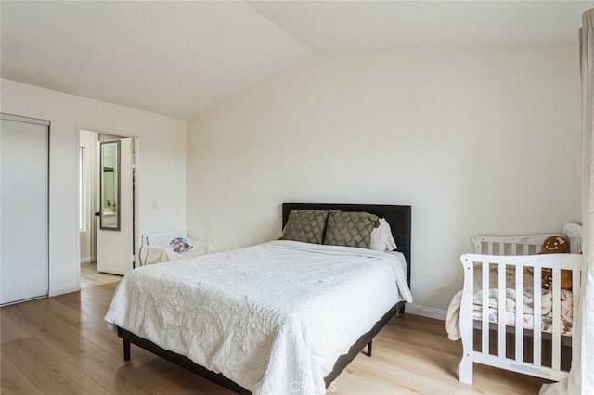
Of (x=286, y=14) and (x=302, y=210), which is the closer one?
(x=286, y=14)

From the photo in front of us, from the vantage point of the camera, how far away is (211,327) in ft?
5.87

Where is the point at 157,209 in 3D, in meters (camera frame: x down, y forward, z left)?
(0.17, 4.88, 2.06)

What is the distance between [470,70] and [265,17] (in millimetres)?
1936

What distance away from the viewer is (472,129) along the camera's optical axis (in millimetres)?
3021

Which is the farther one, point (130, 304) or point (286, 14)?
point (286, 14)

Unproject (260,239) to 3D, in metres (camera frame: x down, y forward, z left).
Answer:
(0.57, 4.46, 0.49)

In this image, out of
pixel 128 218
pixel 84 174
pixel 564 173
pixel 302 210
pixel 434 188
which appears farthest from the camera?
pixel 84 174

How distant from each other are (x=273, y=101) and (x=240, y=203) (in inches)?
57.2

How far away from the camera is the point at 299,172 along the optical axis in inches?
159

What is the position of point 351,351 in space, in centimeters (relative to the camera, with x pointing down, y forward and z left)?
(94, 201, -33)

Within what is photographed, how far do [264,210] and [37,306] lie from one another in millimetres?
2658

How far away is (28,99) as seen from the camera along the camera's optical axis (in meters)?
3.51

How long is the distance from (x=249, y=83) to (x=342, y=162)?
173 cm

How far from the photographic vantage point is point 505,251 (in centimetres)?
296

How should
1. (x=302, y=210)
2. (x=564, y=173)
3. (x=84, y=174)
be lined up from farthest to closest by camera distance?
(x=84, y=174) > (x=302, y=210) > (x=564, y=173)

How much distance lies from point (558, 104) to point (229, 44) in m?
3.05

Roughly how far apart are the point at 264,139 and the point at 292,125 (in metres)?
0.46

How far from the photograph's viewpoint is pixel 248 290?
187 centimetres

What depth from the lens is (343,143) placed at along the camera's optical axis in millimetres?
3703

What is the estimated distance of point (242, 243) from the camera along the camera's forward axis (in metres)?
4.62

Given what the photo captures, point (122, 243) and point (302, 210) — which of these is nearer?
point (302, 210)

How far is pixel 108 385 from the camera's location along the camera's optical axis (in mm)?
2057
